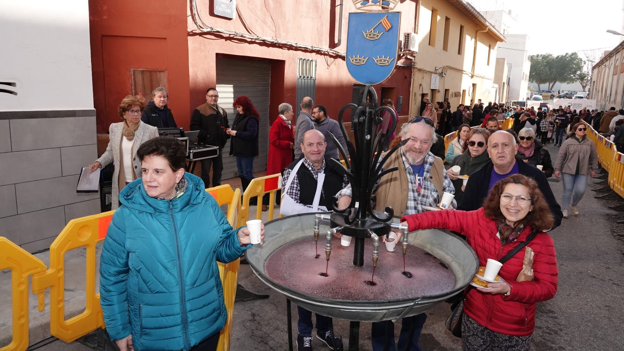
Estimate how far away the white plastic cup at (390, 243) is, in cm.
285.2
